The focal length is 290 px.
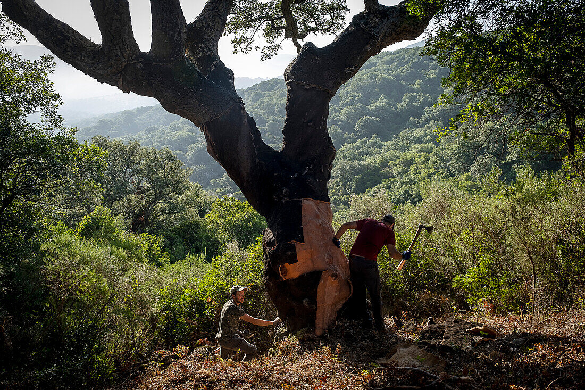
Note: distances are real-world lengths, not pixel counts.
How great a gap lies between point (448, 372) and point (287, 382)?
1.57 metres

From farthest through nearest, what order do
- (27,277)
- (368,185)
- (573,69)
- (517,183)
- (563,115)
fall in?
(368,185) > (517,183) > (27,277) > (563,115) > (573,69)

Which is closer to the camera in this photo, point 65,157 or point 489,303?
point 489,303

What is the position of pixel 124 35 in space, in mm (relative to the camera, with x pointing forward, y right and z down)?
(4215, -2447, -2319)

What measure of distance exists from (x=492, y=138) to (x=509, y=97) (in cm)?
205

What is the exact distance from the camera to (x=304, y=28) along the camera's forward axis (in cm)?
787

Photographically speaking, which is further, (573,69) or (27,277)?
(27,277)

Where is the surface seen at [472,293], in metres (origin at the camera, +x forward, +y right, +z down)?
(5.61, 3.48, 1.91)

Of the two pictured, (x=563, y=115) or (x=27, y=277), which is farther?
(x=27, y=277)

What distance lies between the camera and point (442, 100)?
528cm

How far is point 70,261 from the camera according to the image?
25.2ft

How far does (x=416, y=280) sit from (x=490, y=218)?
2265 millimetres

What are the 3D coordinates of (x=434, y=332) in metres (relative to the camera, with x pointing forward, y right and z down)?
(3.66, 1.80, 1.74)

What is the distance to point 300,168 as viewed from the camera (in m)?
4.74

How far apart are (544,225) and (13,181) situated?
33.3 ft

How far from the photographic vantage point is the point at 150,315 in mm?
6312

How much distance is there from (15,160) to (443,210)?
49.7 ft

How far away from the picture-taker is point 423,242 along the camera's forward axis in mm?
7418

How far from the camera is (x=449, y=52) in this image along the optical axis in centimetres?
448

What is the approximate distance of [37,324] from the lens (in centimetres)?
500

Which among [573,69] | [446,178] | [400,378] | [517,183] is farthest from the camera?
[446,178]

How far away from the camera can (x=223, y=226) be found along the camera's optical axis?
2514 cm

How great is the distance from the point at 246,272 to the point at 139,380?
2904 millimetres
